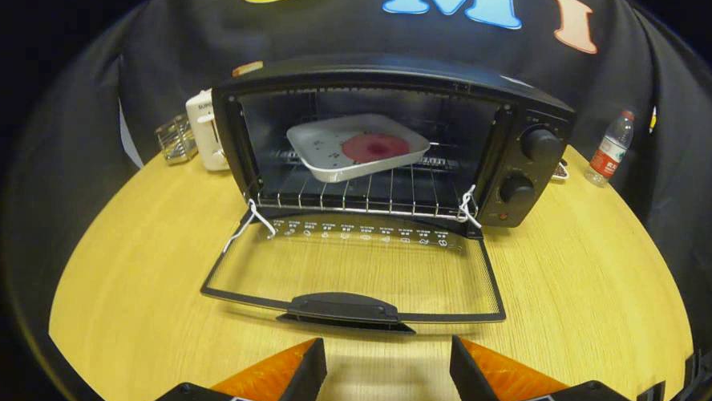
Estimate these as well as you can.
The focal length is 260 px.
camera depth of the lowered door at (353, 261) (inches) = 10.5
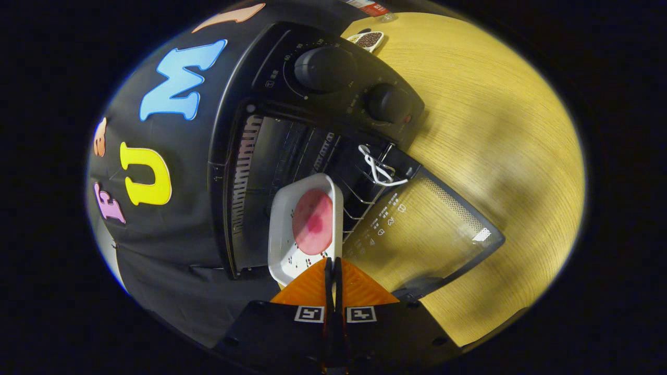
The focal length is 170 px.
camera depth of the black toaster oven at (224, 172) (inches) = 3.9
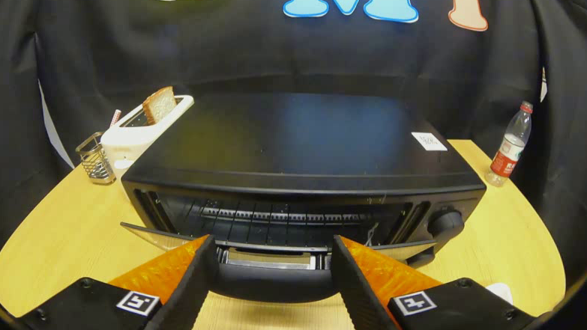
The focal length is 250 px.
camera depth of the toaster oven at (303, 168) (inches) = 7.9
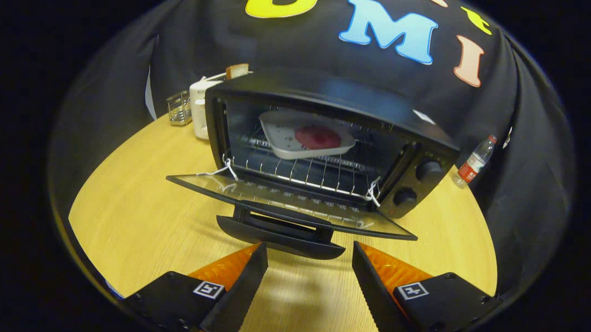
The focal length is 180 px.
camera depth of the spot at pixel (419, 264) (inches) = 7.9
